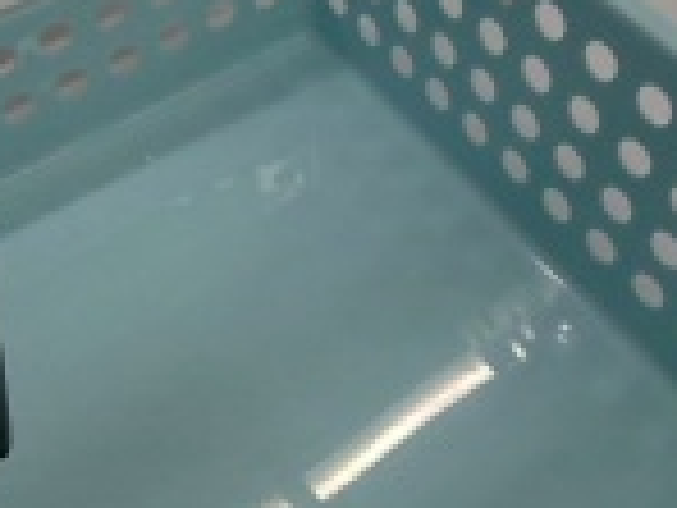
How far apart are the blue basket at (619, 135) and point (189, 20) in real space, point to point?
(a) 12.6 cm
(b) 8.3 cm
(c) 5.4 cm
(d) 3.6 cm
a
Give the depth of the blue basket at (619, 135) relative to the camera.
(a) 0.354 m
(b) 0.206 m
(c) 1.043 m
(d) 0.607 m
b
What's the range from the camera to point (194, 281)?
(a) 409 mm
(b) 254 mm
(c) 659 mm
b
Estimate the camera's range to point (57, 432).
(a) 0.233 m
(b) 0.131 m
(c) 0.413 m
a
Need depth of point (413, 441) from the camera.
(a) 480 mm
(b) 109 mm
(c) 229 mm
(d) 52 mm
c
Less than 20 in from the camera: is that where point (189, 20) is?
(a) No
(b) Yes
b
